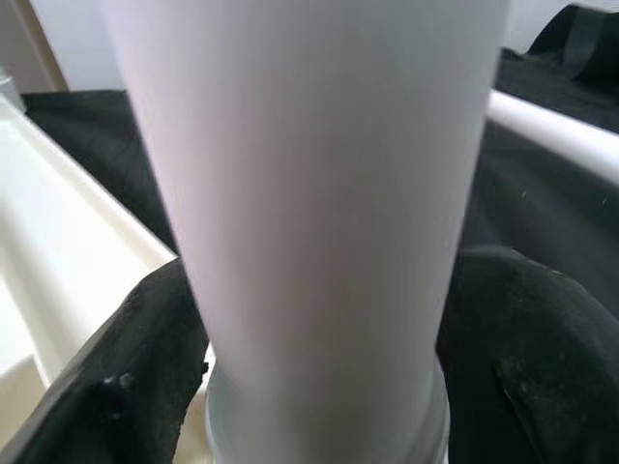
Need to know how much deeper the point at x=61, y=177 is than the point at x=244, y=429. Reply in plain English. 176 millimeters farther.
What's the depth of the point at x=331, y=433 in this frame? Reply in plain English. I'd say 60 millimeters.
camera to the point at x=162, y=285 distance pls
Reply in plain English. The depth is 70 millimeters.
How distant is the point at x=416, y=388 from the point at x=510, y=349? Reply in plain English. Around 16 millimeters.
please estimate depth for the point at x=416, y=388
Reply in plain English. Depth: 62 millimeters.
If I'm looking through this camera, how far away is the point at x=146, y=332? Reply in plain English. Approximately 62 millimeters.
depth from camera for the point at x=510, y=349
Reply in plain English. Its depth is about 62 millimeters.
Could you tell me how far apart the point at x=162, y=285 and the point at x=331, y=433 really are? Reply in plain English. About 38 millimeters apart.
